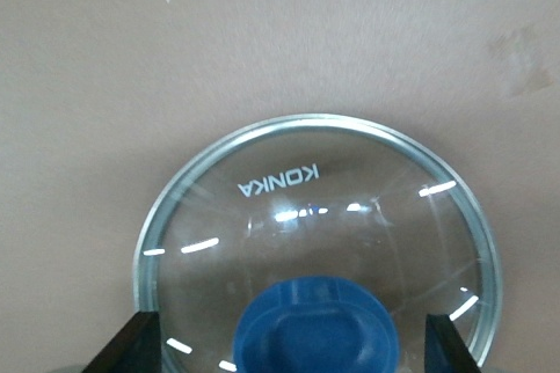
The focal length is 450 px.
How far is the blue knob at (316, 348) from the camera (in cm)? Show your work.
True size ≈ 6.0 cm
Endpoints: (233, 355), (398, 342)
Size in pixels = √((398 - 233)² + (355 - 342)²) = 166 px
Depth = focal length · true size / size in pixels = 450 · 6.0 / 166 = 16.3 cm
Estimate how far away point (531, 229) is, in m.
0.213
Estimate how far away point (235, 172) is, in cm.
21.0
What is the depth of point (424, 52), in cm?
20.4
